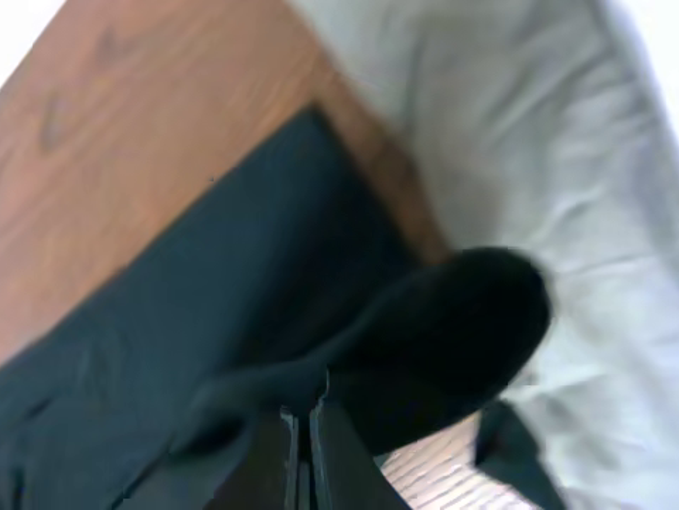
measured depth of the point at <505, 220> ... 20.4 cm
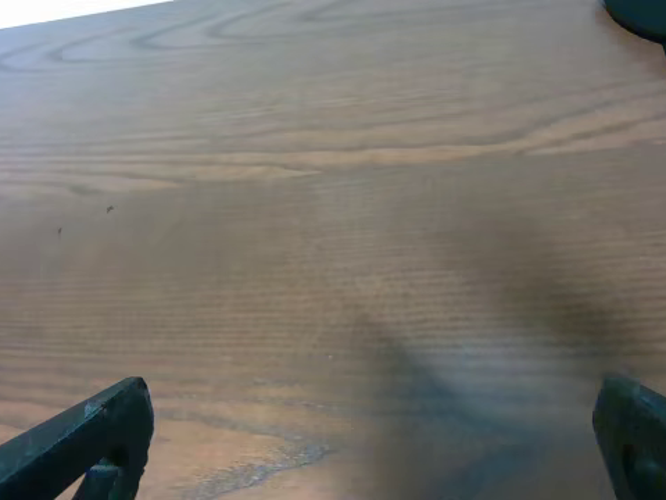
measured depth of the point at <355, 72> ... 38.7 cm
